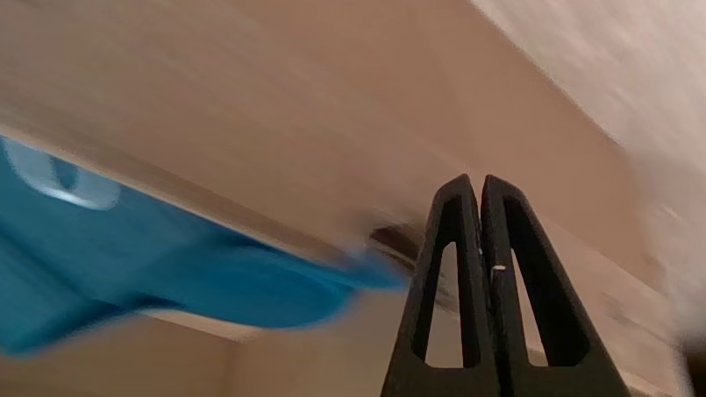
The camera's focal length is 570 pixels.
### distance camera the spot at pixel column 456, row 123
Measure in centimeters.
16.3

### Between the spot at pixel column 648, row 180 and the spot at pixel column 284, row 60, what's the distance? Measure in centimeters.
22.2

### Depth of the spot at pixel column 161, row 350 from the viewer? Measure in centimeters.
39.4

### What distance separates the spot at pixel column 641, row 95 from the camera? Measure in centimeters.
23.1

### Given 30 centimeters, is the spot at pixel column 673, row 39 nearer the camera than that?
Yes

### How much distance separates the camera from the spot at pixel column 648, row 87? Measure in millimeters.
227

